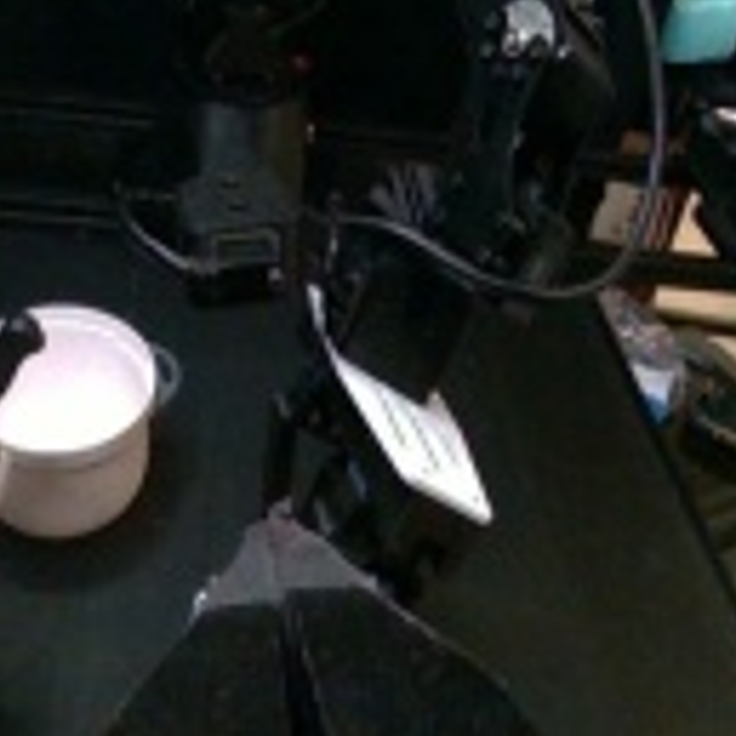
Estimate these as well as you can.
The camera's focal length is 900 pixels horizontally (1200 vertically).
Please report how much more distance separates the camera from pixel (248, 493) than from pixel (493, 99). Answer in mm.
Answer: 182
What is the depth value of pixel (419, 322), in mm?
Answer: 396
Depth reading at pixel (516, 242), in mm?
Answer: 380
